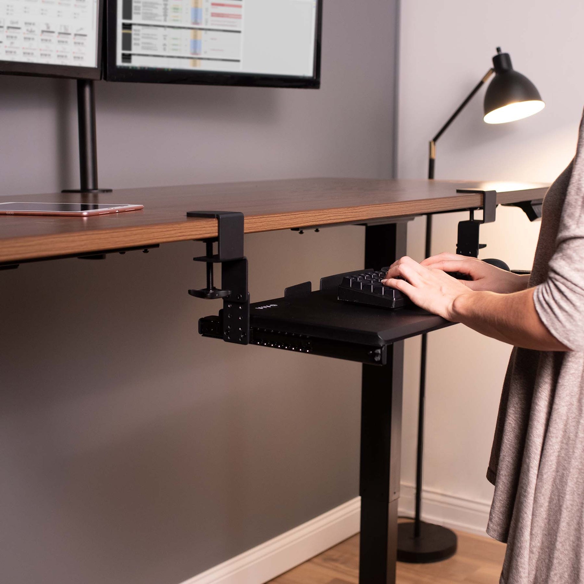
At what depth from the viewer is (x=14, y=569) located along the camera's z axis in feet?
5.85

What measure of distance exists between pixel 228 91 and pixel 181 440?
1.03m

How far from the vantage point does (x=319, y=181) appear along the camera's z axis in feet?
6.22

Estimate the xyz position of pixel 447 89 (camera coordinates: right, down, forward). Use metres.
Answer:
(0.57, -0.74, 2.77)

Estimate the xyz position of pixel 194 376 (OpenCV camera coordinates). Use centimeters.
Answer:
(-28, 25, 221)

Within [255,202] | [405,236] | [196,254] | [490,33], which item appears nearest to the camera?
[255,202]

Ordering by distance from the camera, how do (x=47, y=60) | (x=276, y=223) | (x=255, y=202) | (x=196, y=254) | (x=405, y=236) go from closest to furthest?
(x=276, y=223) < (x=255, y=202) < (x=47, y=60) < (x=405, y=236) < (x=196, y=254)

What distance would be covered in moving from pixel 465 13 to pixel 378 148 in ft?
1.83

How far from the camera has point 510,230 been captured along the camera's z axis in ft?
8.81

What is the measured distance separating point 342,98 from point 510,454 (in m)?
1.69

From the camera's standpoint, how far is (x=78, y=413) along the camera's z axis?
1890 mm

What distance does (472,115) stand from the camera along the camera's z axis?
273cm

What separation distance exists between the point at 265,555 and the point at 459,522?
85cm

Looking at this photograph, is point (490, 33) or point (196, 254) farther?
point (490, 33)

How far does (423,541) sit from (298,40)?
1810 millimetres

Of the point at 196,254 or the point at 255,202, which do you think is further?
the point at 196,254

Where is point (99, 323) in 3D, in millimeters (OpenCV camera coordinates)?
(-485, 81, 1907)

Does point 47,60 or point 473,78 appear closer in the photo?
point 47,60

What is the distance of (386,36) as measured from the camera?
2.80 meters

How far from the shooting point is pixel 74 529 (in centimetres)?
191

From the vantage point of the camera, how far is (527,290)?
1067mm

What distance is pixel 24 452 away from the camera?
1.78m

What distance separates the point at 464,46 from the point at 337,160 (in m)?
0.62
